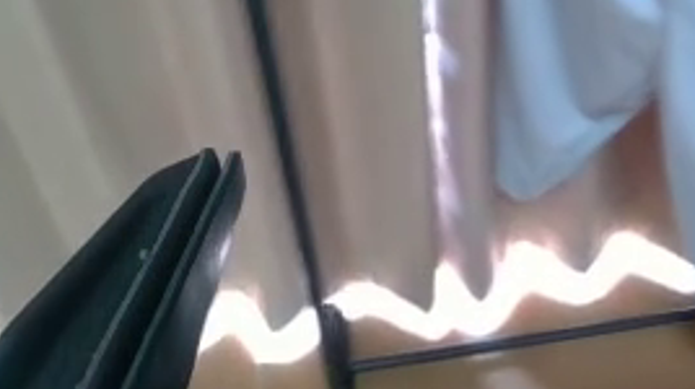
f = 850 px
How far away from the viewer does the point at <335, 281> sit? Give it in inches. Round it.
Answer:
48 inches.
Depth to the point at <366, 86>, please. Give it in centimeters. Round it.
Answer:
It's about 97 centimeters away.
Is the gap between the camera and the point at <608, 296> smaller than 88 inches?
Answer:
Yes.
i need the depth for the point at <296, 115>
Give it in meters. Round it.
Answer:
It's roughly 1.01 meters from the lens.
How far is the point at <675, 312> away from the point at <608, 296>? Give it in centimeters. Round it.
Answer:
Best guess: 10 centimeters.
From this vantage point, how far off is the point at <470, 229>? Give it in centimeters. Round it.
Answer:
110 centimeters.
